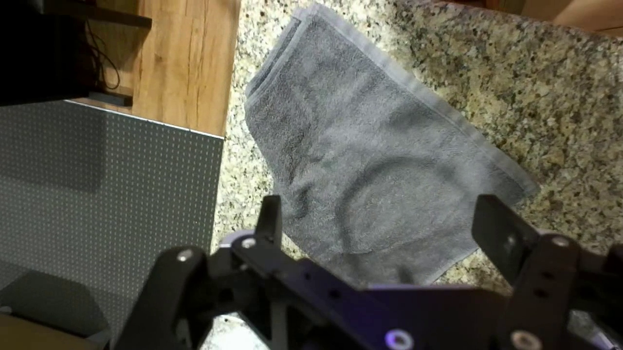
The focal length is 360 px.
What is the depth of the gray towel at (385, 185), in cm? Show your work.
True span ≈ 40.1 cm
Opposite edges: (253, 78), (469, 253)
Span in pixels = √((469 − 253)² + (253 − 78)²) = 278 px
Depth = focal length × true span ÷ span in pixels = 360 × 40.1 ÷ 278 = 51.9 cm
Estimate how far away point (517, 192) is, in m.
0.484
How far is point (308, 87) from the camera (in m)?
0.506
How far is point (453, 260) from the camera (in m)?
0.537
